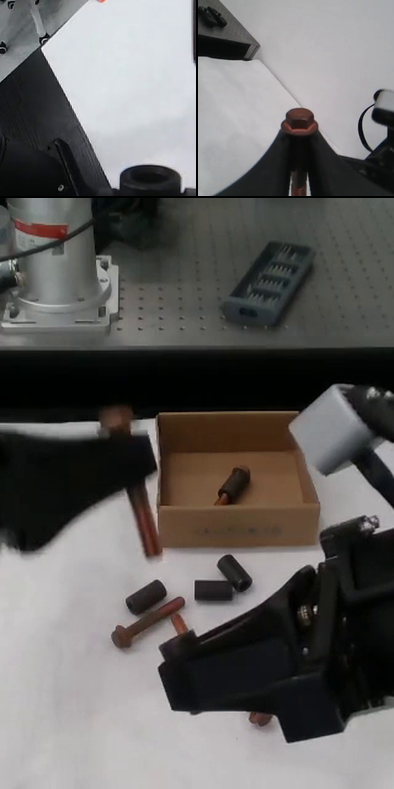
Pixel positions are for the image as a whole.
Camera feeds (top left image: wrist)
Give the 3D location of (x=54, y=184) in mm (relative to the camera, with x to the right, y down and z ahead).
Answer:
(-44, 88, 407)

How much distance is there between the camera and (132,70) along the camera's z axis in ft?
1.379

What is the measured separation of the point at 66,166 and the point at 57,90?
0.107 metres

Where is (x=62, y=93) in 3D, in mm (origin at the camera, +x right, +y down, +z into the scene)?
(-42, -6, 482)

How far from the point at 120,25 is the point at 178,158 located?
0.184 meters

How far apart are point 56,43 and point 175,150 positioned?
247 millimetres

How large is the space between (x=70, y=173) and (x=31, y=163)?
0.045 metres

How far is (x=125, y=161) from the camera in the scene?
382 millimetres

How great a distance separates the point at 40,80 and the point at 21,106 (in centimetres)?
4.2

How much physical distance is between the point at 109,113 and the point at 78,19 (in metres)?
0.160

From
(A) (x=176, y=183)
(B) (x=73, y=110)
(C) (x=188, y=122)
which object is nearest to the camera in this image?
(A) (x=176, y=183)

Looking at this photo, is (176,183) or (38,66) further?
(38,66)

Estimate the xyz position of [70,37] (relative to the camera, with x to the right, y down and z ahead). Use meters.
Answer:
(-0.036, -0.078, 0.514)

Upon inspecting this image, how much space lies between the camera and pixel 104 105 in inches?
16.79

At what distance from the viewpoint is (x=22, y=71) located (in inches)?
21.86

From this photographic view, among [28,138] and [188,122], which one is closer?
[188,122]

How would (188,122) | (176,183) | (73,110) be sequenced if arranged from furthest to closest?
(73,110) → (188,122) → (176,183)

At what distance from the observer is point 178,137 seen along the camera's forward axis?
36.0 centimetres

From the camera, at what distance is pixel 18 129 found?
0.508 meters

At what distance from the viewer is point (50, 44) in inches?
21.18

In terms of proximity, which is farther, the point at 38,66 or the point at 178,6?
the point at 38,66

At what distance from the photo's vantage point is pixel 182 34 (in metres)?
0.401

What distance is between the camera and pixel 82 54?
0.484 m
